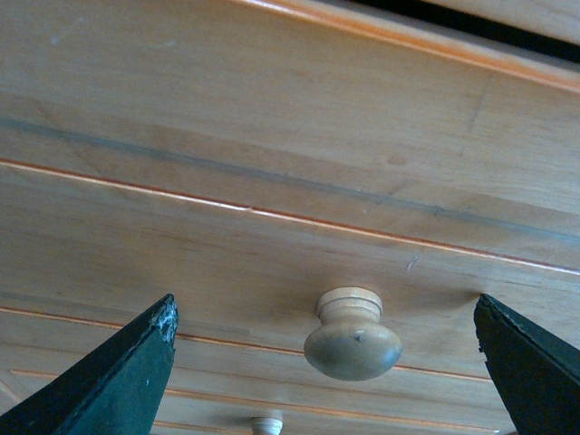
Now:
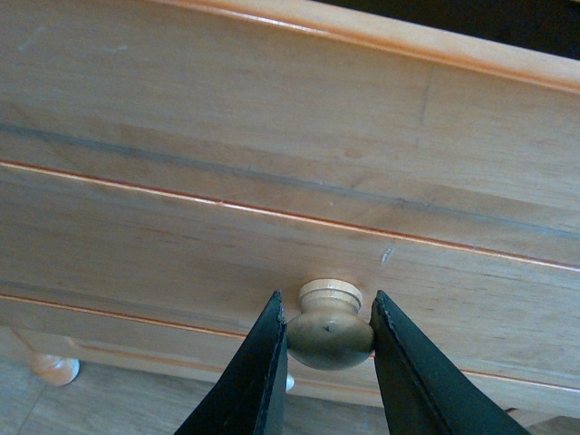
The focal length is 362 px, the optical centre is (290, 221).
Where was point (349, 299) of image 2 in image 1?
moved
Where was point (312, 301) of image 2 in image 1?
moved
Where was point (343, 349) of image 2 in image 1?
moved
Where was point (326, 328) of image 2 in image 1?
moved
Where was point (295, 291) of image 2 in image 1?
moved
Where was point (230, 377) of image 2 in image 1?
on the gripper
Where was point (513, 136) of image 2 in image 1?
moved
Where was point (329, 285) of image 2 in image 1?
moved
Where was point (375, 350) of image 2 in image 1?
on the gripper
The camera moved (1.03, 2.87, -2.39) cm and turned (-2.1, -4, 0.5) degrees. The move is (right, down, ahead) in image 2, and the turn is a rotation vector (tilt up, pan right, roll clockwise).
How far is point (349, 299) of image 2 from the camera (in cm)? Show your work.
Same point in image 1: it moved, so can't triangulate
Depth by eye: about 10.0 cm
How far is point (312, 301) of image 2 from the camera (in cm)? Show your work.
Same point in image 1: it moved, so can't triangulate
Depth by eye: about 9.9 cm
